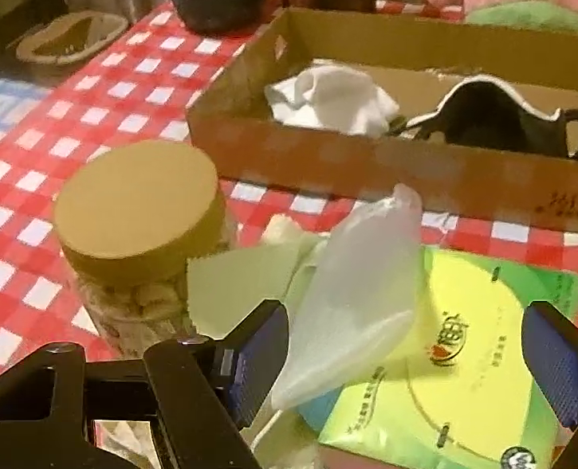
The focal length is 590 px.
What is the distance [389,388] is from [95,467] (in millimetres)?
203

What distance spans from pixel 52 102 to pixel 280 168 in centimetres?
32.9

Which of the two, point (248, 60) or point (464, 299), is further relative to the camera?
point (248, 60)

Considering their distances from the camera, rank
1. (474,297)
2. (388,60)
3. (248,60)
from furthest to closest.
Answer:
(388,60), (248,60), (474,297)

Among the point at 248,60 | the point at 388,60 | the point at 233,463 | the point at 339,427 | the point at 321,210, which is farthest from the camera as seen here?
the point at 388,60

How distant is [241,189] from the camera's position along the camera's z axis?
0.501 meters

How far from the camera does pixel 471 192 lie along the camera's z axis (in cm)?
41.5

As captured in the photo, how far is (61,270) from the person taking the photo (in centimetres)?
45.2

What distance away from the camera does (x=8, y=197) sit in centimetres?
52.6

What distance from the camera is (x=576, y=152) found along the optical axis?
0.391m

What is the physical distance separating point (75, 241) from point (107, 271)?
0.074 feet

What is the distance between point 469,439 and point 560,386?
0.145 m

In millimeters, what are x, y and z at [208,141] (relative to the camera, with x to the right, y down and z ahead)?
(-68, -75, 487)

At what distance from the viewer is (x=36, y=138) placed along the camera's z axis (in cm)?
59.1

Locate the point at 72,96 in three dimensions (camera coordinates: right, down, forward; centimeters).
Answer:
(-25.3, -14.9, 64.1)

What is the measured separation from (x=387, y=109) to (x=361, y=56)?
114mm

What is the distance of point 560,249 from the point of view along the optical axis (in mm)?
395

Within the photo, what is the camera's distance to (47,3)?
87.32 inches

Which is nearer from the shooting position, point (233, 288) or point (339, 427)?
point (339, 427)

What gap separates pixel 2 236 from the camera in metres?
0.488

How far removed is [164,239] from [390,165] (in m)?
0.209

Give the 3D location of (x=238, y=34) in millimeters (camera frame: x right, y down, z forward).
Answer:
(-67, -241, 701)

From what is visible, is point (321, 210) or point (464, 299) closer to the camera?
point (464, 299)
